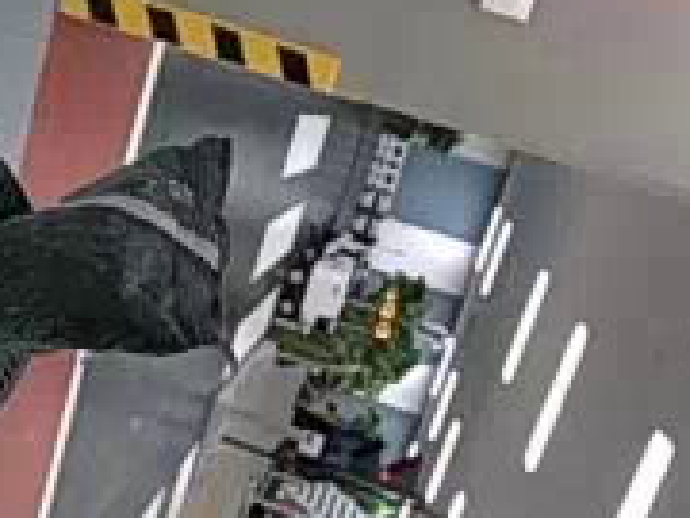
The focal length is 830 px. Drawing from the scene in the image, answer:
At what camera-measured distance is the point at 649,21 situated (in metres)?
2.094

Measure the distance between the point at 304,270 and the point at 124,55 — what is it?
6.900 meters

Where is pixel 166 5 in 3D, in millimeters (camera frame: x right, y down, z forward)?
(-481, -679, 2219)

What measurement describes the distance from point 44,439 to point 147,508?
2.577m

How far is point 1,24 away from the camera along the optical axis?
79.16 inches

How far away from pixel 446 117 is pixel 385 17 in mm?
301

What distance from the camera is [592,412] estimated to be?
18.705 ft

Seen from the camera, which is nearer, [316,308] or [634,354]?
[634,354]

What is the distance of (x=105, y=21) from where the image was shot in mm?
2248

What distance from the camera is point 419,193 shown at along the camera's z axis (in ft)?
48.128

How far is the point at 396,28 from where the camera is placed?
2162mm

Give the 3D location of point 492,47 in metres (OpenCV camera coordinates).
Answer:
(0.369, -0.533, 2.142)

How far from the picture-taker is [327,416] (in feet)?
40.223

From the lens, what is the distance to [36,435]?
3.270m

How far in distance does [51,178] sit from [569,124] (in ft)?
5.473

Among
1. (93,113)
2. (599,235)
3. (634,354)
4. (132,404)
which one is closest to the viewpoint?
(93,113)

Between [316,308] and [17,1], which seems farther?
[316,308]

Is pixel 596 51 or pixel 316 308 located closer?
pixel 596 51

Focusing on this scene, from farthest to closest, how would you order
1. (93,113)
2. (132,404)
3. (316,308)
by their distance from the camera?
1. (316,308)
2. (132,404)
3. (93,113)

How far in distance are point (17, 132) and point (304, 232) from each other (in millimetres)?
7338

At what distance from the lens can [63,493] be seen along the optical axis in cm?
382.3

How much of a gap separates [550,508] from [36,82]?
4.882m

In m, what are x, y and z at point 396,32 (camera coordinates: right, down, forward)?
(0.128, -0.581, 2.163)
